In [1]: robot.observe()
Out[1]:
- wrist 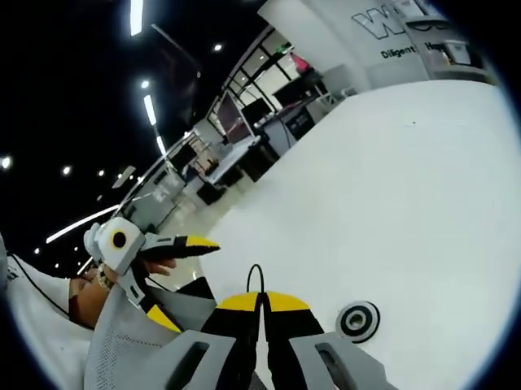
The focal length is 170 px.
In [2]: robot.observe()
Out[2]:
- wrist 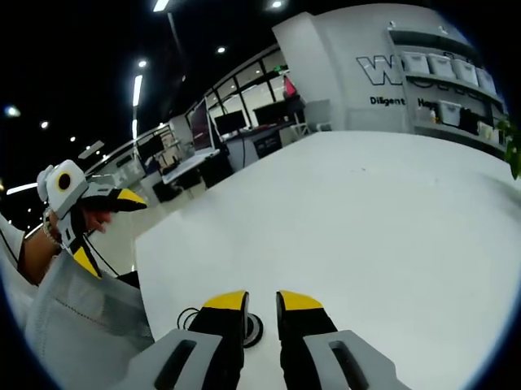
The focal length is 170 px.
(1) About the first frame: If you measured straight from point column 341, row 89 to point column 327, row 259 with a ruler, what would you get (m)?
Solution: About 2.33m.
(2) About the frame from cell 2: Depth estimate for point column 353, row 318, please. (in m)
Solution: It's roughly 0.14m from the lens.
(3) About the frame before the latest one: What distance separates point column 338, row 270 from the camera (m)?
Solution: Depth: 0.19m.
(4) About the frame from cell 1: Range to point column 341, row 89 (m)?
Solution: Depth: 1.66m.
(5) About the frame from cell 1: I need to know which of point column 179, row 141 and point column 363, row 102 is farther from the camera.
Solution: Point column 179, row 141 is further.
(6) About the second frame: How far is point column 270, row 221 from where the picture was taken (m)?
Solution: Close to 0.34m.
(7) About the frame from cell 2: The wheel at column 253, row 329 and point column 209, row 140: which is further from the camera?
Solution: I think point column 209, row 140.
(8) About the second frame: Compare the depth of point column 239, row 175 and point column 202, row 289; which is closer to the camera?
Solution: The nearer one is point column 202, row 289.
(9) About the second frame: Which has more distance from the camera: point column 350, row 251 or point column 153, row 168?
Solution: Point column 153, row 168 is further.
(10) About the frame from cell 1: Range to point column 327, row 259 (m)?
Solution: The depth is 0.21m.
